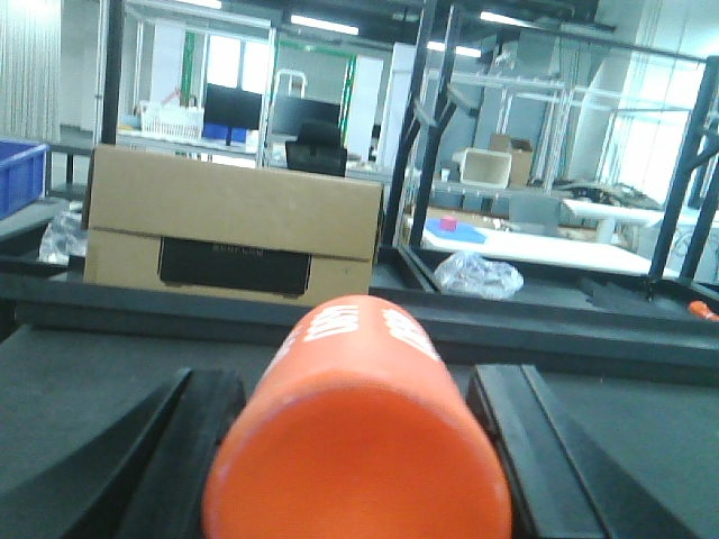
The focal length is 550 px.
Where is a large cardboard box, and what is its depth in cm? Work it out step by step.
Pixel: (181, 225)
Endpoints: (89, 213), (375, 245)
Apparent size = √((375 − 89)² + (245 − 213)²) = 288 px
True size ≈ 45.0 cm
Distance from the camera = focal length × true size ÷ apparent size = 550 × 45.0 ÷ 288 = 85.9 cm
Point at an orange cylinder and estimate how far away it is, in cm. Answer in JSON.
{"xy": [355, 442], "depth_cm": 8.1}
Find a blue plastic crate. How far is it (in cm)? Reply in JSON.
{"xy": [24, 157], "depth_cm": 145.2}
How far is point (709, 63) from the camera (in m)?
1.84
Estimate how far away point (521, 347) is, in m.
0.97
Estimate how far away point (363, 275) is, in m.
0.94
